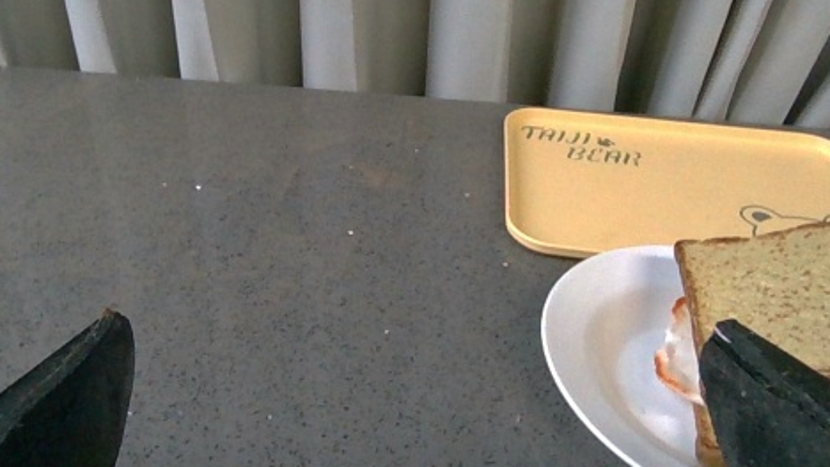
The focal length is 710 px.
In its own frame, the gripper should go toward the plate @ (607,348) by 14.5 centimetres right and 22.2 centimetres down.
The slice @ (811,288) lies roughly 36.3 centimetres from the fingertips.
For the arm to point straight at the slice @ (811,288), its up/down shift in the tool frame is 16.4 centimetres down.
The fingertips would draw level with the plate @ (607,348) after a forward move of 23.8 centimetres.
